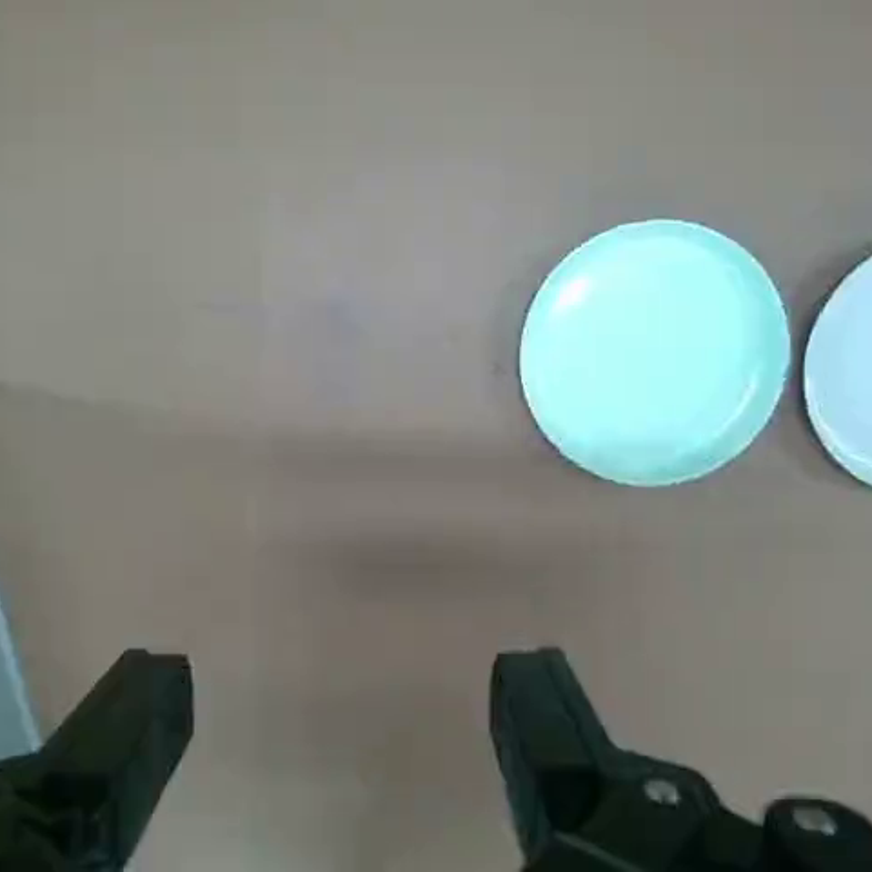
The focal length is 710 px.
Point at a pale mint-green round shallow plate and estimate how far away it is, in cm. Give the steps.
Position in the image: (653, 358)
Endpoints: (594, 473), (715, 231)
Apparent span = √((715 − 594)² + (473 − 231)²) = 271 px
True span ≈ 18.7 cm
Distance from the camera = focal length × true span / apparent span = 710 × 18.7 / 271 = 49.0 cm
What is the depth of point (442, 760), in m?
0.559
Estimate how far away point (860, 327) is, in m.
0.486
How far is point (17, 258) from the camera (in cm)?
53.0
